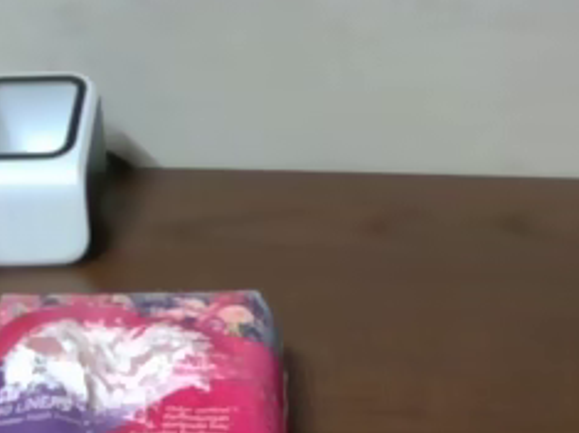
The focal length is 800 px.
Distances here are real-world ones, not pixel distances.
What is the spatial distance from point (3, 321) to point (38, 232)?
0.486 feet

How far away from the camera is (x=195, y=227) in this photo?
0.536 m

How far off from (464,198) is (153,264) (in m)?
0.225

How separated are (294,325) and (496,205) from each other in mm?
201

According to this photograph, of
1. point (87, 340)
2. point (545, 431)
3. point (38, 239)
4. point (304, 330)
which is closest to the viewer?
point (87, 340)

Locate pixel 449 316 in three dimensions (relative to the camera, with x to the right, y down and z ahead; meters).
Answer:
(0.088, 0.055, 0.437)

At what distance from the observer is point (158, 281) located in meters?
0.474

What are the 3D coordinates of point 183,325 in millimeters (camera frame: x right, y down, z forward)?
(-43, 45, 325)

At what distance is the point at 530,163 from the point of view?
59.3 cm

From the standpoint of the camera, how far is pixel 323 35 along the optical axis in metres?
0.567

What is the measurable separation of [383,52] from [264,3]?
0.088 m

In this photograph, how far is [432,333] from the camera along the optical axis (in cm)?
42.2

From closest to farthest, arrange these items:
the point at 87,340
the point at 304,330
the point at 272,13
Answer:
the point at 87,340
the point at 304,330
the point at 272,13

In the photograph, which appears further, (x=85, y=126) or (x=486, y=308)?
(x=85, y=126)

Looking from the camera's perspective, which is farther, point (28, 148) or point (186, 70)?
point (186, 70)

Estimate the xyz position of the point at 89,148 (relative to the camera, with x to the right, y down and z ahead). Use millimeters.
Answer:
(-122, -40, 495)

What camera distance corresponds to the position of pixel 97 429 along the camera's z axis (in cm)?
27.3

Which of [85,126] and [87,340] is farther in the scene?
[85,126]

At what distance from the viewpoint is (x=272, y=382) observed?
30.7cm

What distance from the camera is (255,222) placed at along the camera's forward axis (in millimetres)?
539

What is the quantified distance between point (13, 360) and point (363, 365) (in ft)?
0.567

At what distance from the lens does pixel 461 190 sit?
581 millimetres

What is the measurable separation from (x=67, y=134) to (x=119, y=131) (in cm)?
12.3
